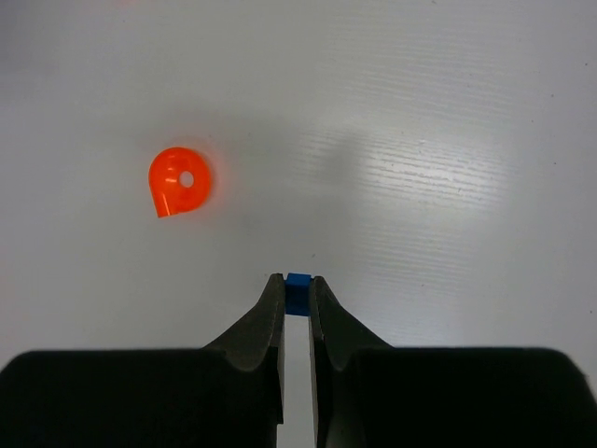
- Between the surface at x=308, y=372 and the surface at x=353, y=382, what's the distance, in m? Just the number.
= 0.278
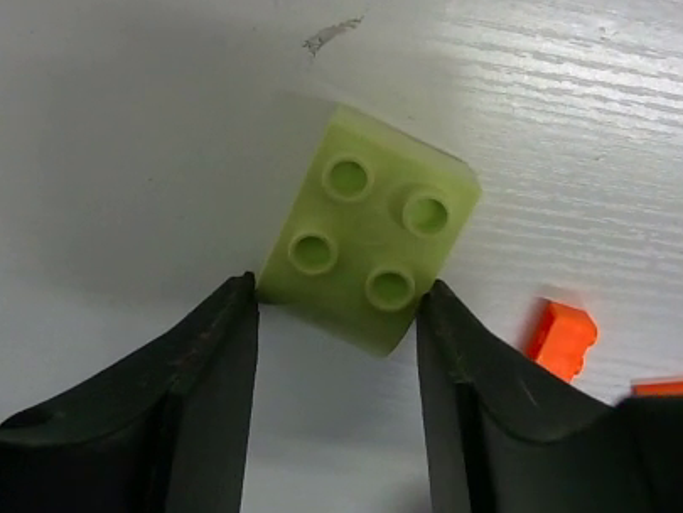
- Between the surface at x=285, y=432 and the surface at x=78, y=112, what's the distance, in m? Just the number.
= 0.089
